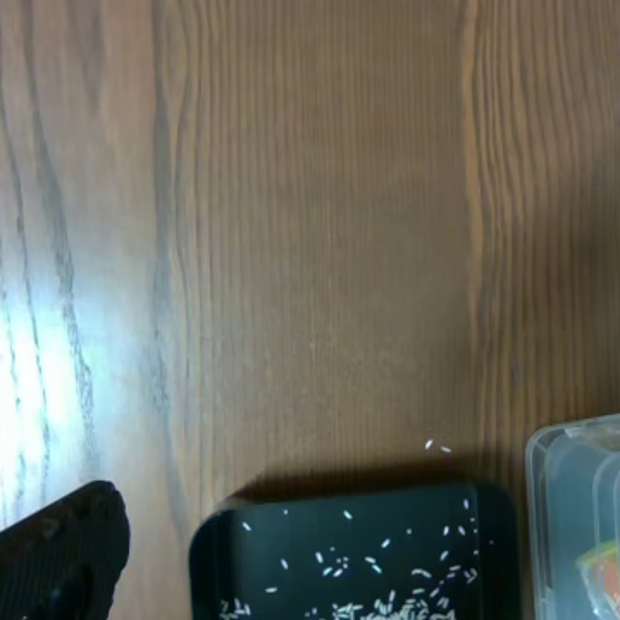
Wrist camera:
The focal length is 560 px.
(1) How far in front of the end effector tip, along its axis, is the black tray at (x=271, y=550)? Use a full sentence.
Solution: The gripper's remaining advance to be level with the black tray at (x=271, y=550) is 17.0 cm.
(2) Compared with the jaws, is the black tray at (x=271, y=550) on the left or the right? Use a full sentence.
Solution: The black tray at (x=271, y=550) is positioned to the gripper's left.
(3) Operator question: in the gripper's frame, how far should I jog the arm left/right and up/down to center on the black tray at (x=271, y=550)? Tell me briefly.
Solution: You'd move 6.2 cm left and 20.8 cm down.
